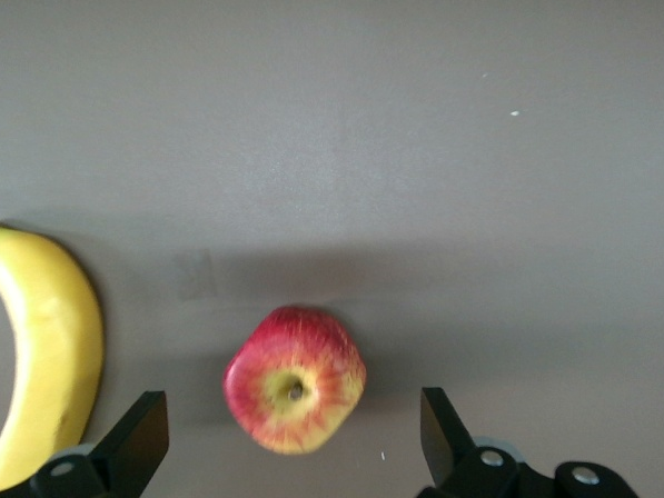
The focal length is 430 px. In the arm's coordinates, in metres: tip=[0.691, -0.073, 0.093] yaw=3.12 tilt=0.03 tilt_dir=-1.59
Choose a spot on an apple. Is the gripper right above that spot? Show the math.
Apple: pixel (294, 381)
Going straight down, the gripper lands at: (302, 359)
Gap right in the picture ≈ -0.006 m
Gap up in the picture ≈ -0.013 m
Picture right, in the arm's axes = (cos(yaw), sin(yaw)) = (cos(3.12), sin(3.12)) = (-1.000, 0.022)
Picture up, in the arm's axes = (-sin(yaw), cos(yaw)) = (-0.022, -1.000)
Move = gap right * picture right + gap up * picture up = -0.006 * (-1.000, 0.022) + (-0.013) * (-0.022, -1.000) = (0.006, 0.013) m
New position = tip + move = (0.691, -0.073) + (0.006, 0.013) = (0.697, -0.060) m
Distance to move = sqrt(0.006^2 + 0.013^2) = 0.014 m
Lined up (within 0.02 m)? 0.014 < 0.02, so yes
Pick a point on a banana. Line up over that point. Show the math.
Banana: pixel (45, 344)
Going straight down, the gripper lands at: (302, 359)
Gap right in the picture ≈ -0.140 m
Gap up in the picture ≈ 0.004 m
Picture right, in the arm's axes = (cos(yaw), sin(yaw)) = (cos(3.12), sin(3.12)) = (-1.000, 0.022)
Picture up, in the arm's axes = (-sin(yaw), cos(yaw)) = (-0.022, -1.000)
Move = gap right * picture right + gap up * picture up = -0.140 * (-1.000, 0.022) + 0.004 * (-0.022, -1.000) = (0.140, -0.007) m
New position = tip + move = (0.691, -0.073) + (0.140, -0.007) = (0.831, -0.080) m
Distance to move = sqrt(0.140^2 + (-0.007)^2) = 0.140 m
Lined up before the move (within 0.02 m)? 0.140 >= 0.02, so no
